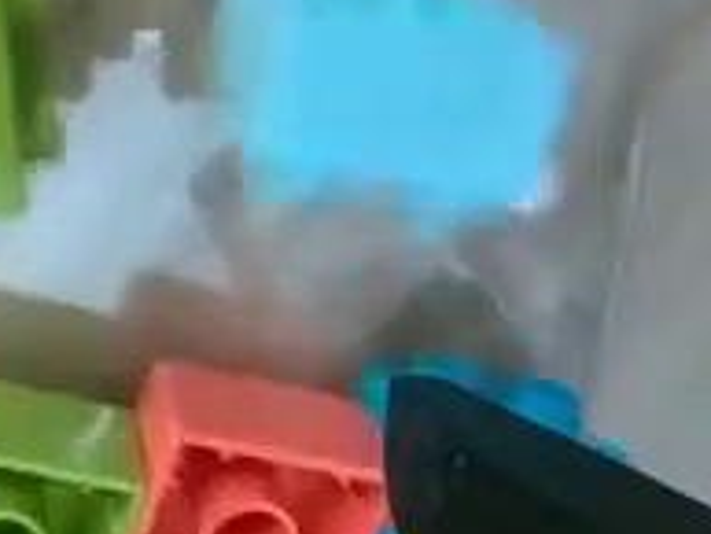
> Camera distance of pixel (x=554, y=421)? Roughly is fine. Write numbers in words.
nineteen centimetres
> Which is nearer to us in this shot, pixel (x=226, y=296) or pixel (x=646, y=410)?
pixel (x=226, y=296)
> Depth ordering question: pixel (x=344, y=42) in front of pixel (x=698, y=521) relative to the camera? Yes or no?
no
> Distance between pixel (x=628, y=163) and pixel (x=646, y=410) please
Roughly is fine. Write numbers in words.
four centimetres
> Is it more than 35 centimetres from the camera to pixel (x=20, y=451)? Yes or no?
no
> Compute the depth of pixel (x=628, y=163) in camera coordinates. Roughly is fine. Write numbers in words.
eighteen centimetres
